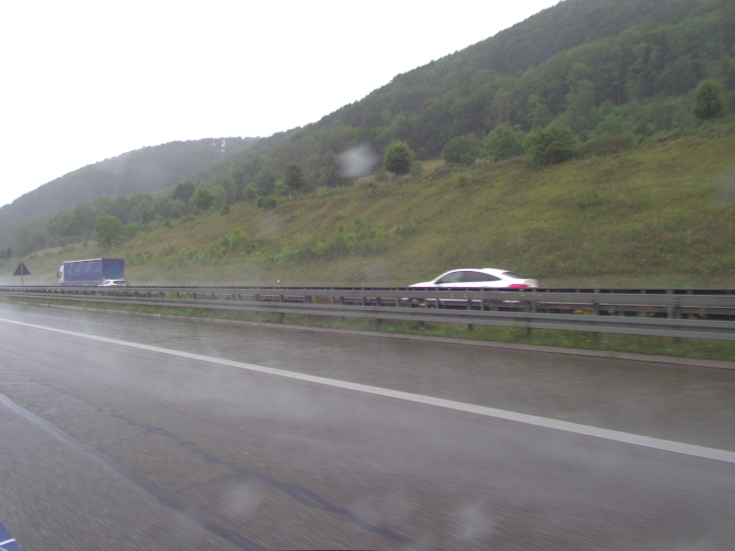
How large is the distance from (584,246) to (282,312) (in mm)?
26294

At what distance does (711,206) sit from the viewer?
3396cm

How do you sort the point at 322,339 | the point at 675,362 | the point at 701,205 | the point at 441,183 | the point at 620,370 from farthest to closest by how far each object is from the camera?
the point at 441,183 > the point at 701,205 > the point at 322,339 > the point at 620,370 > the point at 675,362

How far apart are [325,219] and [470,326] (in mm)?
58664

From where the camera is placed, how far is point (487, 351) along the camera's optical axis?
10415 millimetres

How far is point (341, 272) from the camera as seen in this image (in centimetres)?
4474

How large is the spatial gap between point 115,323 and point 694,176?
145 ft

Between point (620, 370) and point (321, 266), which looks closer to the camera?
point (620, 370)

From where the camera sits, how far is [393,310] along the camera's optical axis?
38.9ft

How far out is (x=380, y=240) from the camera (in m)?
46.8

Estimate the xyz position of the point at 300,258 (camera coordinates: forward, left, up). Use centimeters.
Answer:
(5110, 756, 191)

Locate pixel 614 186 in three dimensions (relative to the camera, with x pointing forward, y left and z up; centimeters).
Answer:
(4343, -2224, 789)

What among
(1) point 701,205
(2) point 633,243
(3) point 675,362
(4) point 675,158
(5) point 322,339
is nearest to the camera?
(3) point 675,362

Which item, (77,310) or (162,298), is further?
(77,310)

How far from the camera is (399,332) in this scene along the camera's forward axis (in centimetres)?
1190

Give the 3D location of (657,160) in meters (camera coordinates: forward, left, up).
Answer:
(45.46, -27.21, 10.50)

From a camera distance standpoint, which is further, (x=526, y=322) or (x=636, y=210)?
(x=636, y=210)

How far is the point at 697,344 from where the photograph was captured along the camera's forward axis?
8.57 m

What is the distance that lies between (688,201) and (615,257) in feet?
33.0

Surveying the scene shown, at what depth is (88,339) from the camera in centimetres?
1193

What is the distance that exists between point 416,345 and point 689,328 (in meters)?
5.45

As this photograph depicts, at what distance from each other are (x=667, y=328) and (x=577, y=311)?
1794 mm

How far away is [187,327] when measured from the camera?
58.4ft
